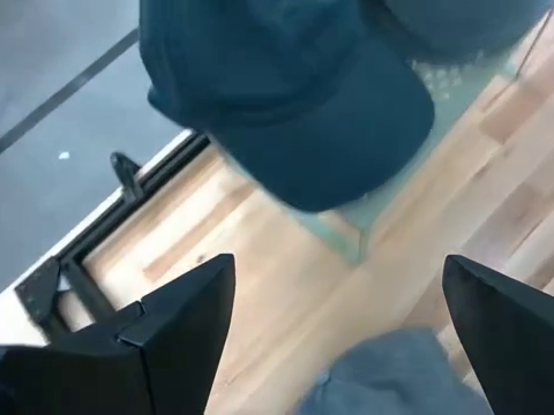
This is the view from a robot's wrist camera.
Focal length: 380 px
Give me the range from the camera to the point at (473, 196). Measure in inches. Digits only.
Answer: 16.5
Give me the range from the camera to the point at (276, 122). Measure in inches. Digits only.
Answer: 10.3
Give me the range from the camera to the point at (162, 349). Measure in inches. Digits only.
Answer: 2.5
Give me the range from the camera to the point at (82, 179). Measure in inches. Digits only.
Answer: 63.2
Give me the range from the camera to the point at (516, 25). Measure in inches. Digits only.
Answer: 10.8
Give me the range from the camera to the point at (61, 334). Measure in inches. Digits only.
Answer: 17.8
